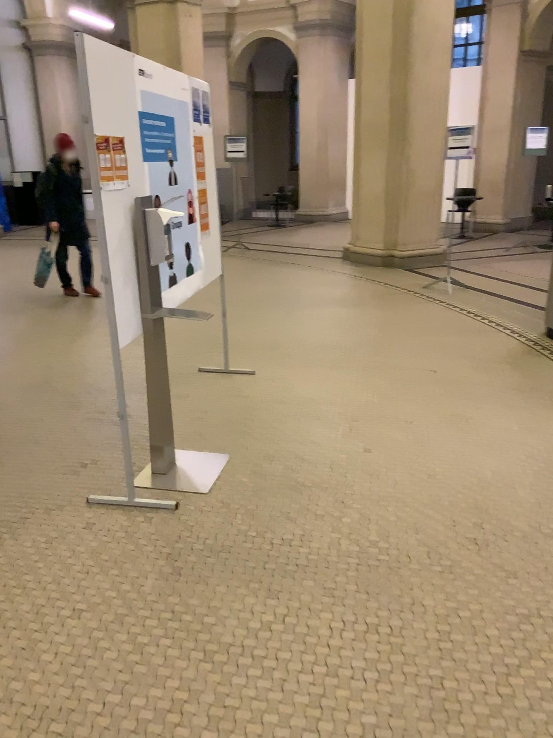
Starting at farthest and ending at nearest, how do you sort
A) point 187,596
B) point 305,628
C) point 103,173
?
point 103,173 → point 187,596 → point 305,628

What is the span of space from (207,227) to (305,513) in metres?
2.07

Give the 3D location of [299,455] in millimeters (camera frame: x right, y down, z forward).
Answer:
(128, 500, 3234)

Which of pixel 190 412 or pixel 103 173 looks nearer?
pixel 103 173

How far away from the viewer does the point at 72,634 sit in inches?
80.4

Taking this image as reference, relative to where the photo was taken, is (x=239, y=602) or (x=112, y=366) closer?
(x=239, y=602)

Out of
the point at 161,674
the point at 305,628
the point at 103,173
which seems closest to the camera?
the point at 161,674

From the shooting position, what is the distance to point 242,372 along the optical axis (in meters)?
4.43

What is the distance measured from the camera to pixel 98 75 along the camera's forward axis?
2.38 metres

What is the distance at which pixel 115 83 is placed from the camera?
2.43 m

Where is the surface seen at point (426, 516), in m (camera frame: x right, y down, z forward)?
(0.66, 0.68, 2.67)

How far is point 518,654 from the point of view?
75.9 inches

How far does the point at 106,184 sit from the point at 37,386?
7.31ft

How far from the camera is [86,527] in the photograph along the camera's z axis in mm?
2617

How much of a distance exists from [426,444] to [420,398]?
0.65 metres

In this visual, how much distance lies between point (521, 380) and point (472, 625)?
255cm

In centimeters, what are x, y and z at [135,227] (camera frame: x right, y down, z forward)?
(-61, -58, 265)

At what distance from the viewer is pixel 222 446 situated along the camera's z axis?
11.0 ft

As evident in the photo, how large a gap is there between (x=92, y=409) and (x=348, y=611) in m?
2.32

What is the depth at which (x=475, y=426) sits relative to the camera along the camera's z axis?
3523mm

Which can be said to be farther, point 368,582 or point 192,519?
point 192,519

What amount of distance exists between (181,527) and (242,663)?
31.5 inches

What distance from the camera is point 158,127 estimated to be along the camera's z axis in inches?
117
